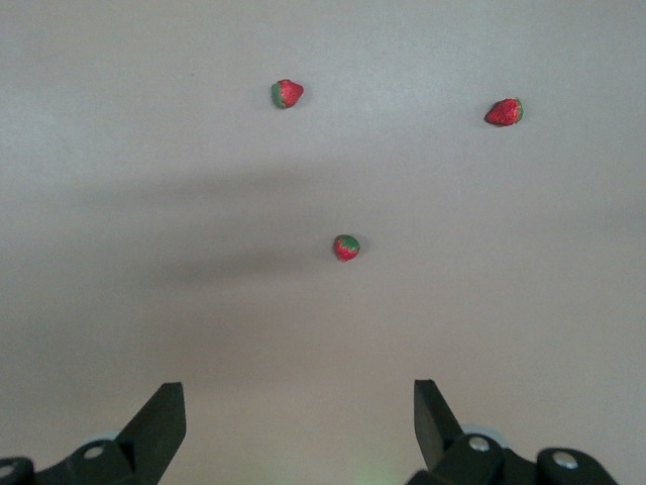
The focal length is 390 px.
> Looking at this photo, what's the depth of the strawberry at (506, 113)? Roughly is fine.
46 cm
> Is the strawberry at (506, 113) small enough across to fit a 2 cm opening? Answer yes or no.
No
